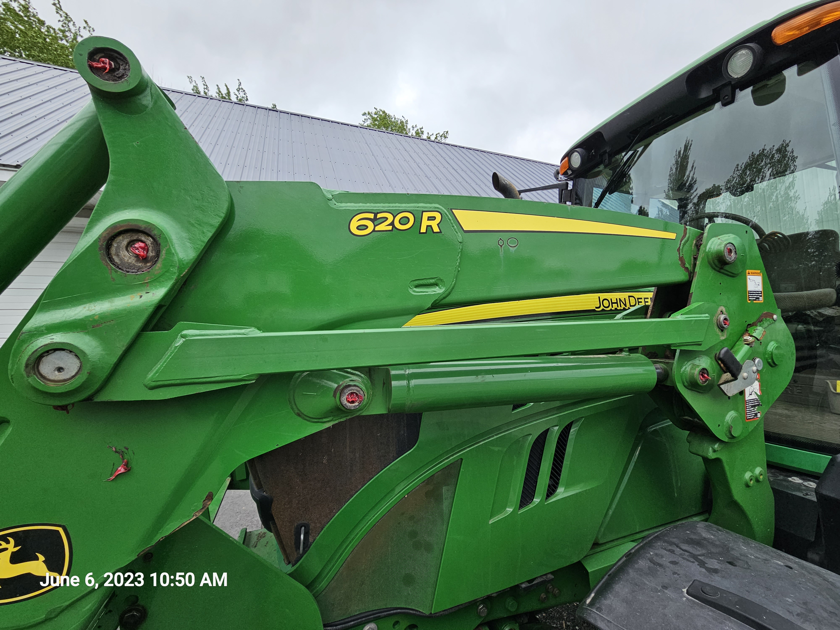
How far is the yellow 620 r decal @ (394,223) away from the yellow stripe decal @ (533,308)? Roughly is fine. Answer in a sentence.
A string stretched from the yellow 620 r decal @ (394,223) to the yellow stripe decal @ (533,308) would measure 59 cm.
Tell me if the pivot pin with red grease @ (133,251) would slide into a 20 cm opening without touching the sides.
yes
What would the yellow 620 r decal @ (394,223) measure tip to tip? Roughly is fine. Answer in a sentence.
Lengthwise, the yellow 620 r decal @ (394,223) comes in at around 23 cm.
